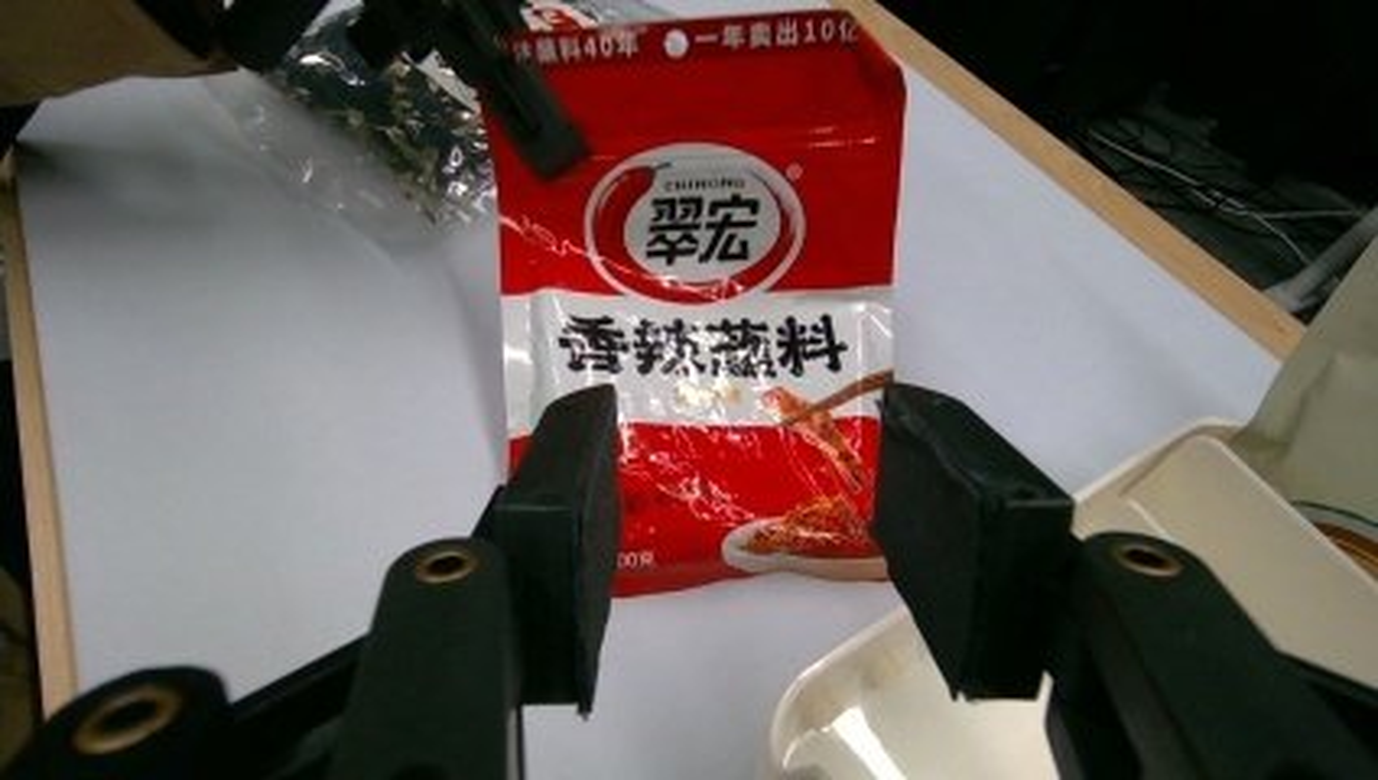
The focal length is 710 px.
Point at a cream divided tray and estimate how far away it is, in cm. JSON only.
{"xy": [869, 723], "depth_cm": 22.5}
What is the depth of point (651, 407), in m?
0.265
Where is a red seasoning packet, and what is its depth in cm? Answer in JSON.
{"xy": [700, 251], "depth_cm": 26.6}
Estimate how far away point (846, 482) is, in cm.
25.9
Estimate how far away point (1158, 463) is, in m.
0.251
